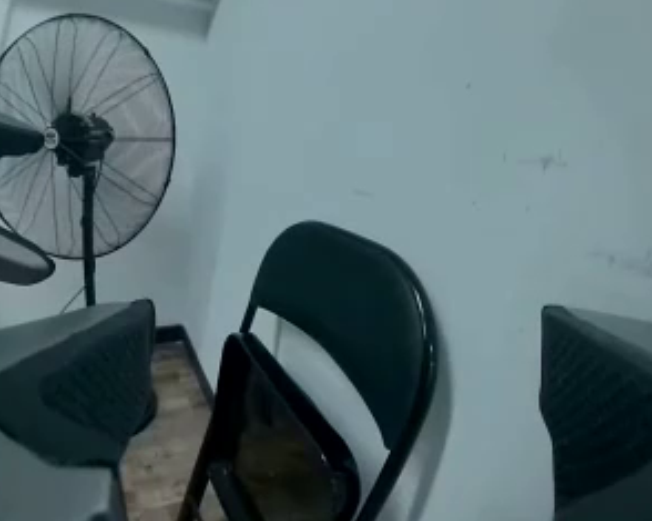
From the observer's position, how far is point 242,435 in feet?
2.37

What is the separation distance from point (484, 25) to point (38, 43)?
1235 millimetres

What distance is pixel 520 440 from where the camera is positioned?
32.7 centimetres

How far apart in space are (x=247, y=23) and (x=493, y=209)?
3.239 ft

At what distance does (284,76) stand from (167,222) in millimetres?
1088

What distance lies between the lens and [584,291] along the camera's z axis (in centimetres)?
25.9

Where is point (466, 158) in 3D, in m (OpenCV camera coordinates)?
(0.156, -0.106, 0.338)

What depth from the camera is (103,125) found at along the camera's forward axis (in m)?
0.88

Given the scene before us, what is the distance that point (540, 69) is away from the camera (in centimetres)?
24.9

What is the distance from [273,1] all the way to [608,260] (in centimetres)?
91.8

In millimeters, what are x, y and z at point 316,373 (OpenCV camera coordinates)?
(-19, 214, 654)

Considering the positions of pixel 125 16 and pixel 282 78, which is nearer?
pixel 282 78

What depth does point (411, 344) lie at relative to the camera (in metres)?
0.38

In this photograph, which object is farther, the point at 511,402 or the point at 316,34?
the point at 316,34

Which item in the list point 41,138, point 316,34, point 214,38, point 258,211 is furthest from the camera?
point 214,38

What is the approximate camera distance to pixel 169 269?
1.59 meters

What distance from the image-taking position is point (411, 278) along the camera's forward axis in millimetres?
407

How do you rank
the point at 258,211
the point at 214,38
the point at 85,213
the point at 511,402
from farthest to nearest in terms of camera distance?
1. the point at 214,38
2. the point at 85,213
3. the point at 258,211
4. the point at 511,402

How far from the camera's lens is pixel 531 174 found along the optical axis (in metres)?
0.28

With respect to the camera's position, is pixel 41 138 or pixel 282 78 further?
pixel 282 78

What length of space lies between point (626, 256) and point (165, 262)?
1.68 m

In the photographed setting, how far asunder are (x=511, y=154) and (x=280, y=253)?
0.45 m

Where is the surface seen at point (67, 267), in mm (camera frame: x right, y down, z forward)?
(-1152, 97, 1346)
